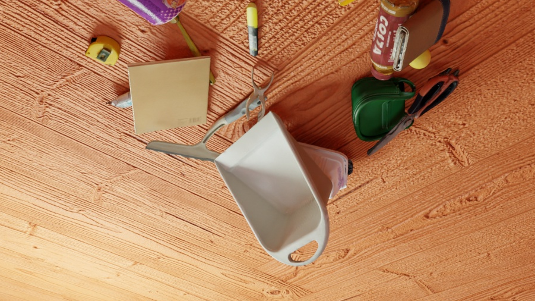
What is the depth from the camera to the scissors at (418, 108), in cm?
99.5
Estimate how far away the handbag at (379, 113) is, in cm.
103.1
